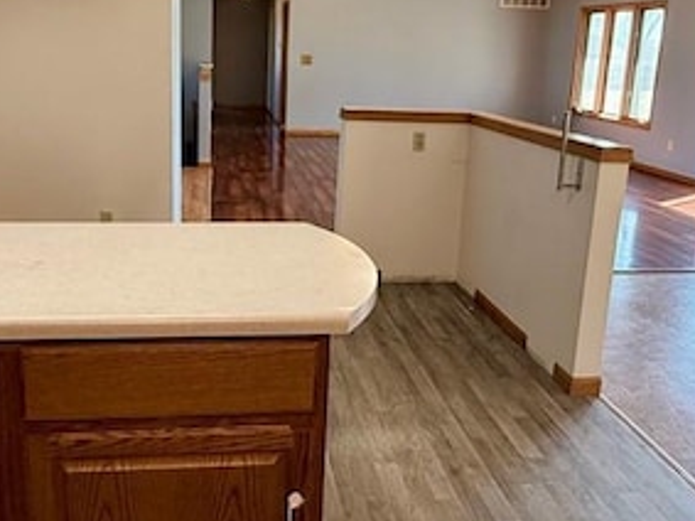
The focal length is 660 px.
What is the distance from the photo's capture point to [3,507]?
4.17 ft

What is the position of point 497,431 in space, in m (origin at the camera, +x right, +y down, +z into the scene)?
(0.54, 0.60, 2.58)

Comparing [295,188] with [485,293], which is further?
[295,188]

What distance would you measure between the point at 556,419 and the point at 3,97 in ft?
9.76

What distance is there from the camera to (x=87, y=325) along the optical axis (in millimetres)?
1147

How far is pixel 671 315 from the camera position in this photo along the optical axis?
372 centimetres

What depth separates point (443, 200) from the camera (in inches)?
151

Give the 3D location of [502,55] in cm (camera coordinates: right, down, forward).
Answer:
(230, -312, 974)

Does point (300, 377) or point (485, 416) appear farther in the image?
point (485, 416)

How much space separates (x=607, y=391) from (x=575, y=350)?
254 millimetres

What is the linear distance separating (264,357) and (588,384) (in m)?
1.99

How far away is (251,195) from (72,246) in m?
4.30

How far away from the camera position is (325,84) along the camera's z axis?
9.24m

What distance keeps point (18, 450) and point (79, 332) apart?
270mm

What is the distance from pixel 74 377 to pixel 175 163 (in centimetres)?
247

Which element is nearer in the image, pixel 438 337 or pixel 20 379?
pixel 20 379

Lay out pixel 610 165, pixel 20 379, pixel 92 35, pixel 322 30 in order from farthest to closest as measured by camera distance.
pixel 322 30
pixel 92 35
pixel 610 165
pixel 20 379

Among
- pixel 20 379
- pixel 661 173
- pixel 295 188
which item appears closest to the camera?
pixel 20 379

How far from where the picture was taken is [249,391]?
1.26 metres

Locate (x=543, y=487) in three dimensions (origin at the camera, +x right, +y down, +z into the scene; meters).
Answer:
(0.62, 0.71, 2.29)

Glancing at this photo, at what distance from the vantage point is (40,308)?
117 centimetres

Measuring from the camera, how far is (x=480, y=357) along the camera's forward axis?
3132 mm

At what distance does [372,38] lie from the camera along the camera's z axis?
917 cm
